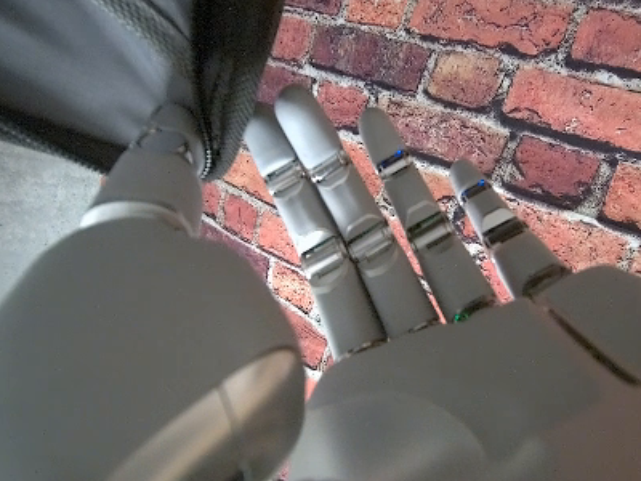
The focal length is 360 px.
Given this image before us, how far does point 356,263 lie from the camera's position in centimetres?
11.1

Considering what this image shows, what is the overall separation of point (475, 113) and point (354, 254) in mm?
382

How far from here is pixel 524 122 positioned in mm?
384

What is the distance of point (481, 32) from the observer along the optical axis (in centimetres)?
40.8

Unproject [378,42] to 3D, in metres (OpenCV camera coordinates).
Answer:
(0.082, -0.249, 0.480)

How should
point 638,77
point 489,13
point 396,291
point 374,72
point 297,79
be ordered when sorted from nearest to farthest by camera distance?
point 396,291 → point 638,77 → point 489,13 → point 374,72 → point 297,79

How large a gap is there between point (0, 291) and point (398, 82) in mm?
1007

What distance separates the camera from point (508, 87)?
1.289ft

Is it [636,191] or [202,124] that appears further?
[636,191]

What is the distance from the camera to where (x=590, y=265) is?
0.349 metres

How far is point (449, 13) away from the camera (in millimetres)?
429

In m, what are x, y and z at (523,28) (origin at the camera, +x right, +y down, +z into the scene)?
(0.237, -0.227, 0.383)

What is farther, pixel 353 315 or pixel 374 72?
pixel 374 72

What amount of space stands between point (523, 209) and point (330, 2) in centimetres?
38.0

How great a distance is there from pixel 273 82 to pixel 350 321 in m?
0.549

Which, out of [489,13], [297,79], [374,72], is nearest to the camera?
[489,13]

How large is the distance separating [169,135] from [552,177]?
410mm

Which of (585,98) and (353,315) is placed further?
(585,98)

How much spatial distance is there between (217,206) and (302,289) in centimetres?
22.4

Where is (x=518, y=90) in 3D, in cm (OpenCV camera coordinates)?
(23.2, -16.1, 38.6)

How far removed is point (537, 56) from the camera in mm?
376

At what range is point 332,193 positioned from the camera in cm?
11.7

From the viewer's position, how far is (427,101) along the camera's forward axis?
44.6cm
